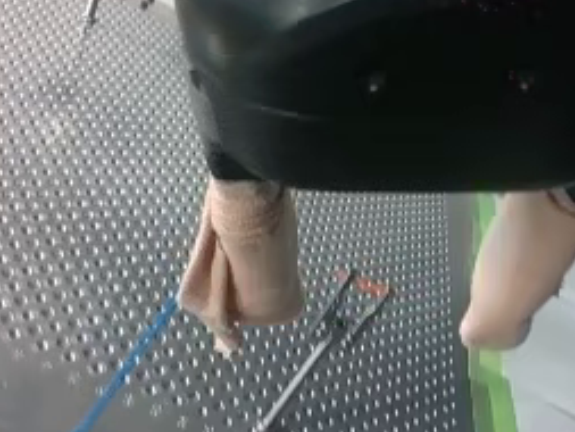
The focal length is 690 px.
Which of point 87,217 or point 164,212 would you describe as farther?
point 164,212

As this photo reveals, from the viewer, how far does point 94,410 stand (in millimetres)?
471

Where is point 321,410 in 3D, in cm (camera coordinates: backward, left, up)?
(-55.7, -2.8, -15.9)

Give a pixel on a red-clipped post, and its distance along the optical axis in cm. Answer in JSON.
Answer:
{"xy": [317, 355], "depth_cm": 46.8}

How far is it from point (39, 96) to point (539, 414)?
59.5 cm

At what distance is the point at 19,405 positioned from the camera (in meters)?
0.452

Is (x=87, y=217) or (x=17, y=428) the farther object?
(x=87, y=217)

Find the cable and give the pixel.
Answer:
[107,389]

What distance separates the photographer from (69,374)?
48.5cm

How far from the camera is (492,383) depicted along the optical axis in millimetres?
678

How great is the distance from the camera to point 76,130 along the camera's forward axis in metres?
0.702

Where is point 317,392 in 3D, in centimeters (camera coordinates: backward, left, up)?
(-56.8, -2.4, -14.7)

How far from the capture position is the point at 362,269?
734 millimetres

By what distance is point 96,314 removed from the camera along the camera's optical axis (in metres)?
0.536

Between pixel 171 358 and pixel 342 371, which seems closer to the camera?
pixel 171 358

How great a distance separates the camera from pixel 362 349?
635 millimetres

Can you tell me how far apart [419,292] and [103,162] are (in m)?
0.353

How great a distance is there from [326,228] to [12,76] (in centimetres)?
35.0

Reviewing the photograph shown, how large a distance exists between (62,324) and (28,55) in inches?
14.47
